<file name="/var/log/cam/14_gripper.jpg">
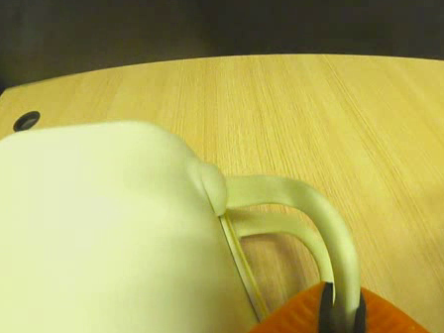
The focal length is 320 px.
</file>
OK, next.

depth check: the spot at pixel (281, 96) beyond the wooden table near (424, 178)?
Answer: yep
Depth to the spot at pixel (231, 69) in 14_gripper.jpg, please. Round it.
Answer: 0.52 metres
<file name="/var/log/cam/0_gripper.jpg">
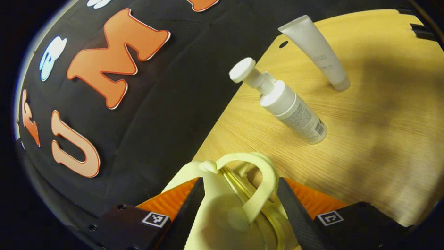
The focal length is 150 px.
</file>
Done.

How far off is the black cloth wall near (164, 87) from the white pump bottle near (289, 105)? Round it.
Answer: 0.50 metres
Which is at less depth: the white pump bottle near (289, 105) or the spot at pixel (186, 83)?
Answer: the white pump bottle near (289, 105)
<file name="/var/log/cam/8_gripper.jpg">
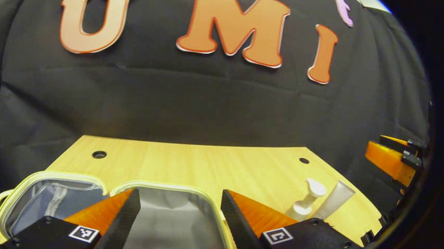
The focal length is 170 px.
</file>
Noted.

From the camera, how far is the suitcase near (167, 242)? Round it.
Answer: 0.24 metres
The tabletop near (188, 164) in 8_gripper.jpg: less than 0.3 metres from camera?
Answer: nope
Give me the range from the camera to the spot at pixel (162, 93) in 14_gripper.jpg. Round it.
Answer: 0.49 metres
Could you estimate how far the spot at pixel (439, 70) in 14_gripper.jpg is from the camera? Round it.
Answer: 0.50 metres
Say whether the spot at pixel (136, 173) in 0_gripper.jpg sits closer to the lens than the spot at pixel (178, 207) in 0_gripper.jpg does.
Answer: nope
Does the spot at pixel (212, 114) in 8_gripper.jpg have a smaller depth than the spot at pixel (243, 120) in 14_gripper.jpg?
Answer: nope
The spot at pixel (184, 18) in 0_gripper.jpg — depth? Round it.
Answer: 0.50 metres
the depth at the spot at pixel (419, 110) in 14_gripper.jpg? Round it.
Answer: 0.42 metres
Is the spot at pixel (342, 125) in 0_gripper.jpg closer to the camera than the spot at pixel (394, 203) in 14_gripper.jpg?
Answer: yep
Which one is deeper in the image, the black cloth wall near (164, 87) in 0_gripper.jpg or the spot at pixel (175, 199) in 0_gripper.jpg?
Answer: the black cloth wall near (164, 87) in 0_gripper.jpg
